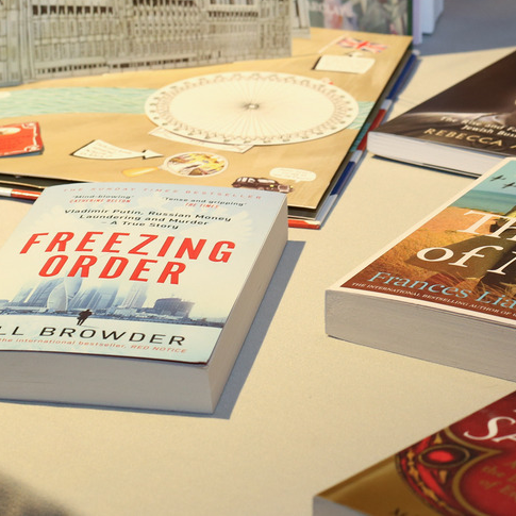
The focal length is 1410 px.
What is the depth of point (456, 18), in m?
1.13
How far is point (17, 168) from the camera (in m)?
0.83
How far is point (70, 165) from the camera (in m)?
0.83
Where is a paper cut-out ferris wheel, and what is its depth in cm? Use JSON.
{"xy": [252, 107], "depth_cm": 91.2}
